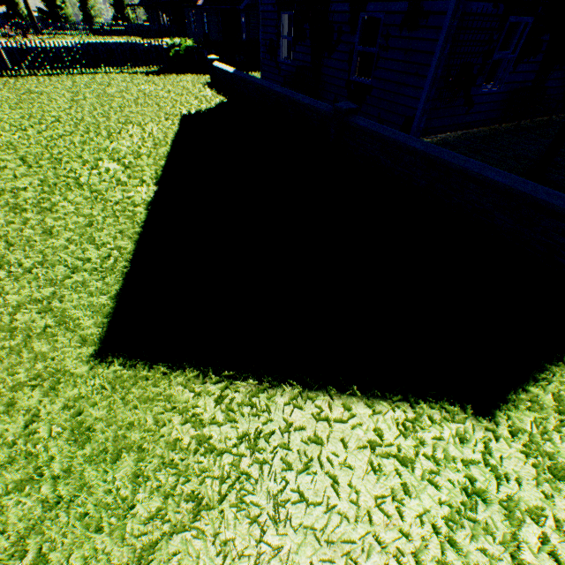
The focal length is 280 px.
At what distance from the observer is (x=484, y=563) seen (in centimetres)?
173

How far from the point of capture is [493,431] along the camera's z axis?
2318 millimetres

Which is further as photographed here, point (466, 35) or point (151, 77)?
point (151, 77)

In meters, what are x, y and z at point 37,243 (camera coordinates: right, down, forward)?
(-3.41, -0.55, 3.94)

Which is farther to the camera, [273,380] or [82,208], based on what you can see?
[82,208]

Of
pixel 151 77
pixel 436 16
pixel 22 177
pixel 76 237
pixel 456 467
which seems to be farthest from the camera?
pixel 151 77

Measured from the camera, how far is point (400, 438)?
2291mm

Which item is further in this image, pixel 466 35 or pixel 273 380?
pixel 466 35

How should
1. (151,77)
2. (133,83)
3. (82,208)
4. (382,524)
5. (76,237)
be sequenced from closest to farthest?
(382,524) → (76,237) → (82,208) → (133,83) → (151,77)

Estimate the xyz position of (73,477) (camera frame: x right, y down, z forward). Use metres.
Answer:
(-1.47, 1.37, 1.99)

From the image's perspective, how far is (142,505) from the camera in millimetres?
1918

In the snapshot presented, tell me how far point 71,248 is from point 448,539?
495 centimetres

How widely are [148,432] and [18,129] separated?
9756 mm

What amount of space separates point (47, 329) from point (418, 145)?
6.06 m

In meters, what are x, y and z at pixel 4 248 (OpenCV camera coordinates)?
(-3.79, -0.46, 3.86)

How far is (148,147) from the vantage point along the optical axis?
22.7ft

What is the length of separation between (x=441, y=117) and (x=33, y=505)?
10.6 meters

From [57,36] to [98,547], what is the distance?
171 ft

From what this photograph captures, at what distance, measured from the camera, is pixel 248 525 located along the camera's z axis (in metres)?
1.84

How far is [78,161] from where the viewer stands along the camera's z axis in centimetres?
615

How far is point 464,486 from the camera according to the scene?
2.03 meters

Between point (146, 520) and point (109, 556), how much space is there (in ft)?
0.81

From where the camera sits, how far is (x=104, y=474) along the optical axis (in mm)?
2051
